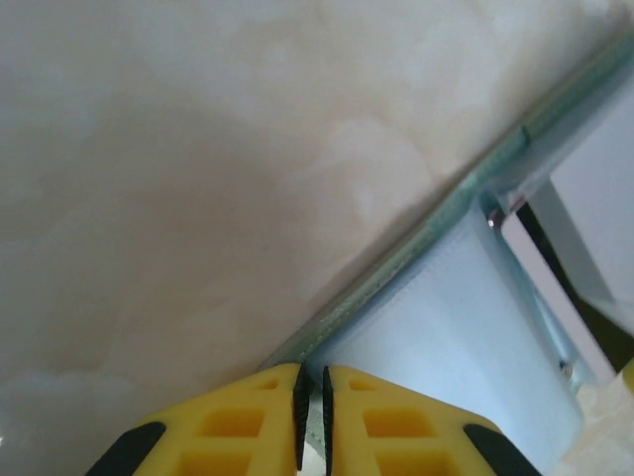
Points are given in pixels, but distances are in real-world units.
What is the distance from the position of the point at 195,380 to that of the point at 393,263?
0.181 feet

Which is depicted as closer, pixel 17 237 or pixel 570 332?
pixel 17 237

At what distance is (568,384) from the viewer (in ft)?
0.440

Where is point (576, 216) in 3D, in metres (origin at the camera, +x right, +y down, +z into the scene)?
(0.073, -0.007, 0.107)

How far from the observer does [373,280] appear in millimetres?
99

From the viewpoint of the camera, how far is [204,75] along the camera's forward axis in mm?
75

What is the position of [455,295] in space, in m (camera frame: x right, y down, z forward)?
(0.040, 0.015, 0.107)

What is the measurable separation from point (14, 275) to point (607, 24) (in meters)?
0.171

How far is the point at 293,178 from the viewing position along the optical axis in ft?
0.285

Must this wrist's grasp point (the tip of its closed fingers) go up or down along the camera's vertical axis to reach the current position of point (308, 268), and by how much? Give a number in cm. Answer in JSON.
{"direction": "up", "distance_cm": 2.8}

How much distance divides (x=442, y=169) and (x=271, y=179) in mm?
48

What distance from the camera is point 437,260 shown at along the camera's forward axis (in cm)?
10.4

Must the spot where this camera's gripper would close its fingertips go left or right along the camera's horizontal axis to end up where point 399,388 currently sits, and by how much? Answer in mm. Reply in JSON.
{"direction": "right", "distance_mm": 17}

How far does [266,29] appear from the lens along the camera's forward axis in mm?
79

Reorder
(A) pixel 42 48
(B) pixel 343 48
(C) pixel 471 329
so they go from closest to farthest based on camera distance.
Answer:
(A) pixel 42 48, (B) pixel 343 48, (C) pixel 471 329

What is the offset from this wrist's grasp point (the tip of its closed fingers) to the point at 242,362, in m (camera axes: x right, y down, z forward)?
(-0.017, -0.006, -0.004)

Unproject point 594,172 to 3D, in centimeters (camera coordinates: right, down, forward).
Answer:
(7.8, -1.9, 10.5)

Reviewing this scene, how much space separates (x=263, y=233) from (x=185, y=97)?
0.103 ft

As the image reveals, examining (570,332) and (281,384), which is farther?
(570,332)

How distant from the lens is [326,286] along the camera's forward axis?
9.6 cm

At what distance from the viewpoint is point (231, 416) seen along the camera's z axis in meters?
0.070

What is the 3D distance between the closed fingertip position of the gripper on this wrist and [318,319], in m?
0.015

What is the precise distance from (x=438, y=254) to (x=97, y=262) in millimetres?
81

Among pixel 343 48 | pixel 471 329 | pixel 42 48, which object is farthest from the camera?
pixel 471 329

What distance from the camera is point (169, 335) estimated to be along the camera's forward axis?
8.2 centimetres

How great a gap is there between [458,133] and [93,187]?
3.47 inches

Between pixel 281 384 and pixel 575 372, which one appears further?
pixel 575 372
